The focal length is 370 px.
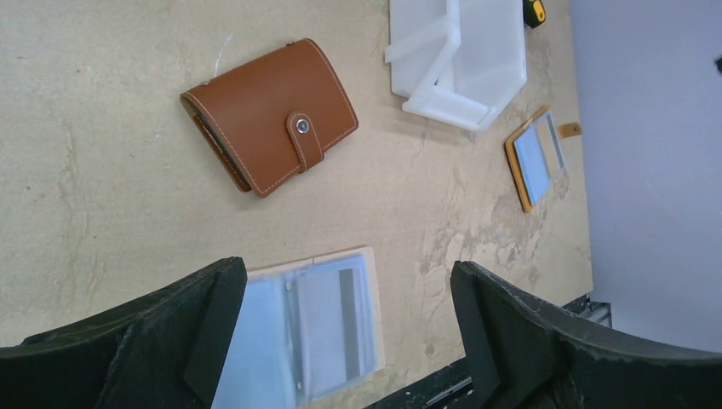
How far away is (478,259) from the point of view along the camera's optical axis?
42.0 centimetres

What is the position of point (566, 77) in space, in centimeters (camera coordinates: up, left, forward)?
(22.6, -34.6, 62.7)

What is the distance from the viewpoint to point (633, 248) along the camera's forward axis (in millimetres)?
637

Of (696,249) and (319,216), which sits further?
(696,249)

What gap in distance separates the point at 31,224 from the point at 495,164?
0.434 meters

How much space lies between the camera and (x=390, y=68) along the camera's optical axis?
344mm

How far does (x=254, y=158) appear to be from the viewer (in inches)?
9.07

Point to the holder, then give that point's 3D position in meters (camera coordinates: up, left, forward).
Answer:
[315,328], at (-0.088, 0.038, 0.267)

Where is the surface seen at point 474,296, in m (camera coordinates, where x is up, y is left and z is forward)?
(-0.029, -0.035, 0.120)

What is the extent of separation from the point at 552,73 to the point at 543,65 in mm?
37

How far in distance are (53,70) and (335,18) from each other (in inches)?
7.89

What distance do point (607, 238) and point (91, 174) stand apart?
759mm

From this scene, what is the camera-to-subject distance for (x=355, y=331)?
11.37 inches

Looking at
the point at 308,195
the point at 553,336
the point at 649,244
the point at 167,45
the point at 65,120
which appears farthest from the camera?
the point at 649,244

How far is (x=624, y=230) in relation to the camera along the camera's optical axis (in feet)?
2.118

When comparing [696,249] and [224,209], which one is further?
[696,249]

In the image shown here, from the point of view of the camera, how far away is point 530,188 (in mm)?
493

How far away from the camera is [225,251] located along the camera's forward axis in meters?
0.236
